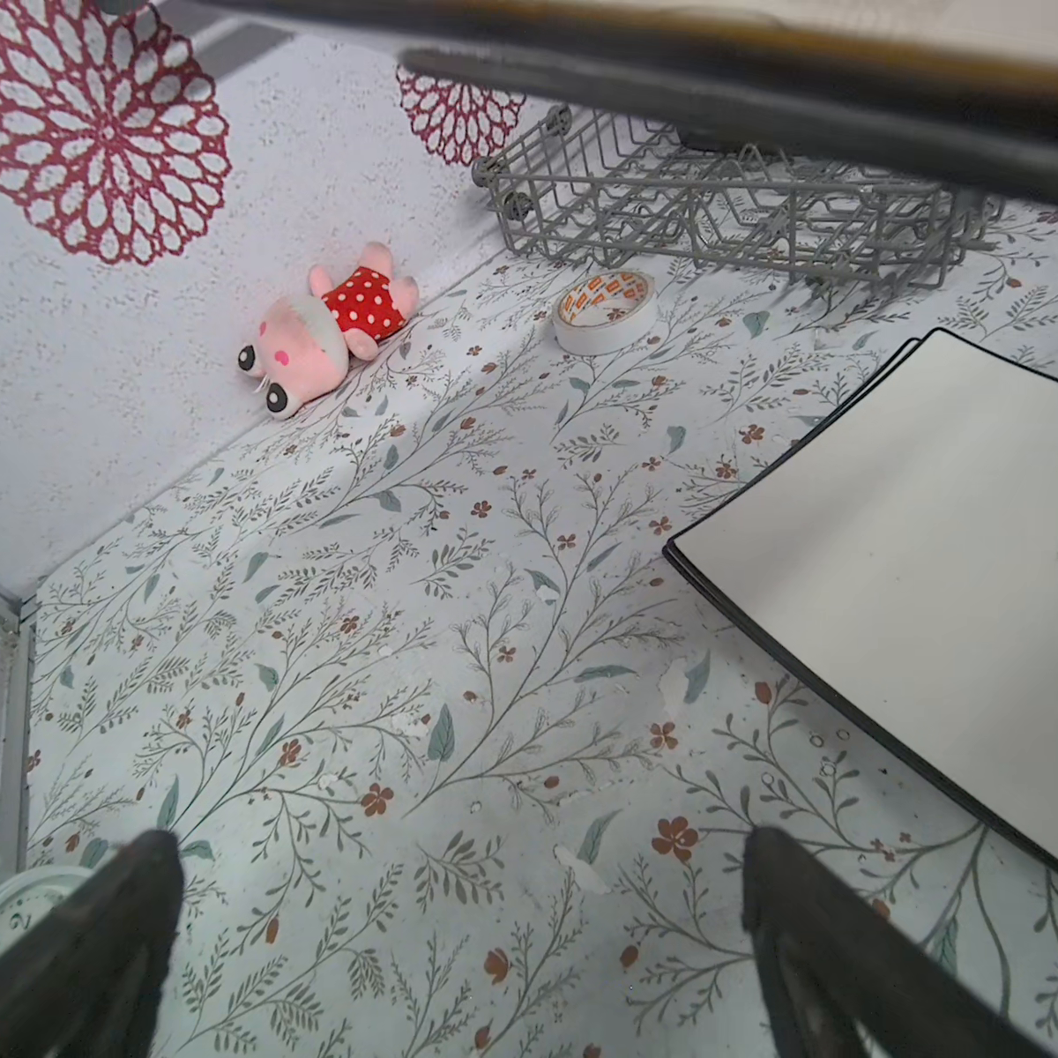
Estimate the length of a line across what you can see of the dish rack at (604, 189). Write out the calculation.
Physical span ≈ 47.4 cm
Opposite edges: (472, 170), (984, 246)
Span in the image = √((984 − 472)² + (246 − 170)²) = 518 px
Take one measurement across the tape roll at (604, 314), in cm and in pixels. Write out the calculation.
Physical span ≈ 9.1 cm
Opposite edges: (554, 319), (656, 308)
Span in the image = √((656 − 554)² + (319 − 308)²) = 103 px
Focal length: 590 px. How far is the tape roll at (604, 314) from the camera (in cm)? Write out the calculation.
Depth = focal length × physical span / span in the image = 590 × 9.1 / 103 = 52.1 cm
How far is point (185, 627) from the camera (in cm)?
50.3
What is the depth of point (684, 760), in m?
0.297
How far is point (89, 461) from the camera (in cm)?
65.4
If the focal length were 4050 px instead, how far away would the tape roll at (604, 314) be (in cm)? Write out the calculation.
Depth = focal length × physical span / span in the image = 4050 × 9.1 / 103 = 357.8 cm
